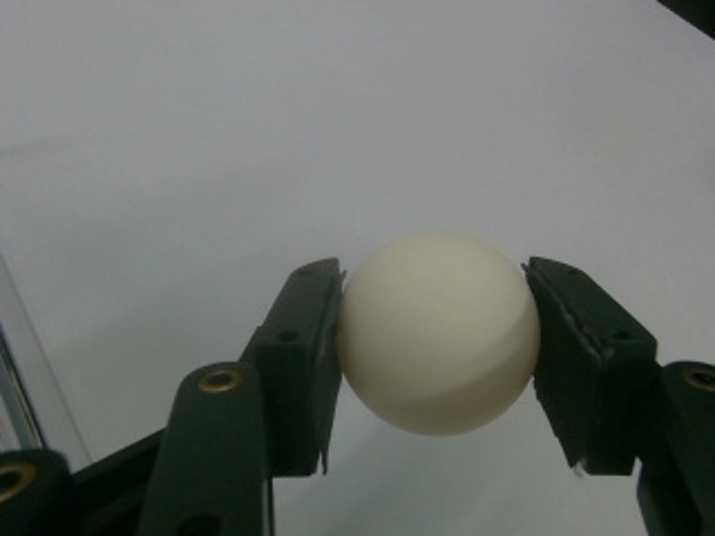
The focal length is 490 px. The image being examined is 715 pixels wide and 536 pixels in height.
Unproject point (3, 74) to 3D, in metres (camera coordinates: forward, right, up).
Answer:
(0.232, -0.162, 0.089)

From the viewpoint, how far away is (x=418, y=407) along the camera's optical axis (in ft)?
0.263

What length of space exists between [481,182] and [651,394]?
202 mm

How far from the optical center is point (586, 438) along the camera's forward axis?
71mm

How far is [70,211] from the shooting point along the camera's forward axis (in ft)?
0.652

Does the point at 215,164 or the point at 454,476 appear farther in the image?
the point at 215,164

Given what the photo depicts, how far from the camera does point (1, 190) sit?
198 mm

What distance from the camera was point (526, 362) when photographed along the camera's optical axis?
0.264ft

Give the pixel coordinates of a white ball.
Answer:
(434, 333)

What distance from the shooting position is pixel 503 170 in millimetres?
266

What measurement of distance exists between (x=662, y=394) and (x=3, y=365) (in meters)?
0.180

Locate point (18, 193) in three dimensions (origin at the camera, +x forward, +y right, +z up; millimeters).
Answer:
(198, -133, 30)

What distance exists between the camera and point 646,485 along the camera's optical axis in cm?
6.6

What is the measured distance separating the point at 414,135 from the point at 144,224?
5.76 inches

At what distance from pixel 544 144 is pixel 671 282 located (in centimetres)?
10.7

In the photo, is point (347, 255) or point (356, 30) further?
point (356, 30)

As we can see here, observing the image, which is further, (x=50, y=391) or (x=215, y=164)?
(x=215, y=164)

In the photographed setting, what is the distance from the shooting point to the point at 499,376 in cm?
7.8
